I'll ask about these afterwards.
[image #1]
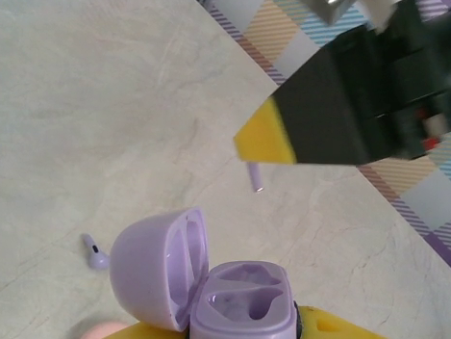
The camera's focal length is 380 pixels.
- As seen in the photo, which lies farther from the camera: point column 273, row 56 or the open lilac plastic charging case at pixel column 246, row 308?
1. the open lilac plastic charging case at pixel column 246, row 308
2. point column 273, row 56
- 2. point column 273, row 56
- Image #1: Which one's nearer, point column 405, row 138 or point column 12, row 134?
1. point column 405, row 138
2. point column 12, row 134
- 1. point column 405, row 138
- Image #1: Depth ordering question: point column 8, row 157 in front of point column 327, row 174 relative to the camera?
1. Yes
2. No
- 1. Yes
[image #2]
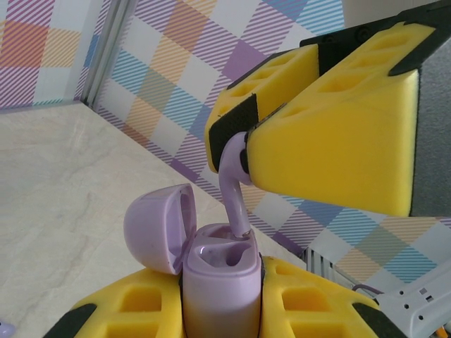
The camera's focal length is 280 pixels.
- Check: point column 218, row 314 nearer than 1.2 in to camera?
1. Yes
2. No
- 2. No
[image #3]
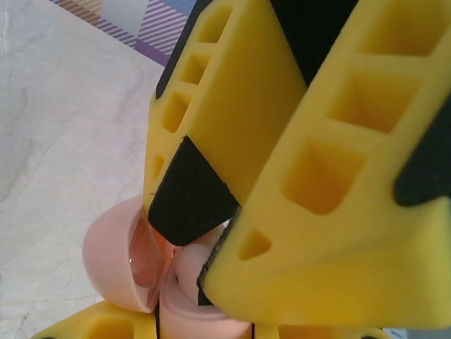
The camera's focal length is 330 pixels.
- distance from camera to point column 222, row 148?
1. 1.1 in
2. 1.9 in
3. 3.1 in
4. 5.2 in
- 3. 3.1 in
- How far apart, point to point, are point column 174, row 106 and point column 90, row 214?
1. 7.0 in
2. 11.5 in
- 2. 11.5 in
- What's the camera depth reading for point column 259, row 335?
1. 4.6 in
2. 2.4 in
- 2. 2.4 in
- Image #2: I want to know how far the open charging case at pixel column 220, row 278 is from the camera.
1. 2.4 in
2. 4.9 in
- 1. 2.4 in
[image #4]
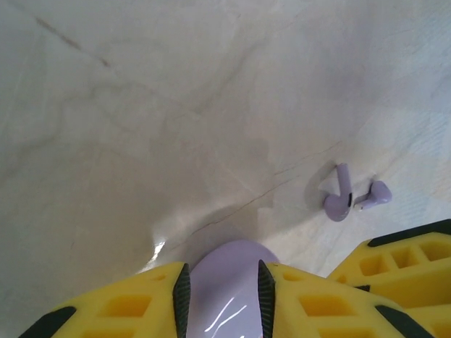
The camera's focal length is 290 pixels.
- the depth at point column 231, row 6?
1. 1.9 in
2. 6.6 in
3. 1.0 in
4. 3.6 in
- 4. 3.6 in
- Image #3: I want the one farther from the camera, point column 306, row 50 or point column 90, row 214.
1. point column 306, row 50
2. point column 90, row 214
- 2. point column 90, row 214
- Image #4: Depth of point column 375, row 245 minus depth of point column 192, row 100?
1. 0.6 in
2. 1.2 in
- 2. 1.2 in
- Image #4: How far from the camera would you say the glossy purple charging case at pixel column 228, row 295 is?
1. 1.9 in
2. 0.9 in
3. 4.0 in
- 3. 4.0 in
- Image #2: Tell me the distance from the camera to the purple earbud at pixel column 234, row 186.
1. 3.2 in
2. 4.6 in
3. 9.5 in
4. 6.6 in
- 1. 3.2 in
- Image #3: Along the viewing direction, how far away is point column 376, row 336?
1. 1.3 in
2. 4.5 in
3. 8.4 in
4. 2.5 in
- 4. 2.5 in
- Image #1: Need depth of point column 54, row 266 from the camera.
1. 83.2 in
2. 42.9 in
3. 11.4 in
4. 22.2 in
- 3. 11.4 in
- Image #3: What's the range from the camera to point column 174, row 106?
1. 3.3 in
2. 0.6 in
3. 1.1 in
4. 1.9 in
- 1. 3.3 in
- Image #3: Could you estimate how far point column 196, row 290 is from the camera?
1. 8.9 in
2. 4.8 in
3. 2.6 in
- 3. 2.6 in
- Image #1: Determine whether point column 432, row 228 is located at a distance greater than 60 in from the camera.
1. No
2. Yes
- 1. No
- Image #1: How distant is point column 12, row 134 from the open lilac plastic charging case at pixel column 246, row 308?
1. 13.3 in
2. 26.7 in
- 1. 13.3 in
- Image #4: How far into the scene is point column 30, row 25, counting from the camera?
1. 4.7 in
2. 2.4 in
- 2. 2.4 in
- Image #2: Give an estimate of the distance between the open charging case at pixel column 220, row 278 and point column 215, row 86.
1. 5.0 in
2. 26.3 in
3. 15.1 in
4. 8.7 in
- 2. 26.3 in
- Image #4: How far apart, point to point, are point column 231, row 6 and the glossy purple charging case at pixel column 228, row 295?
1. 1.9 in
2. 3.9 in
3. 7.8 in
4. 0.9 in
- 2. 3.9 in
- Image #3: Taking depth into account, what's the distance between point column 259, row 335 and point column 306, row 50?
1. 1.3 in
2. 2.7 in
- 2. 2.7 in
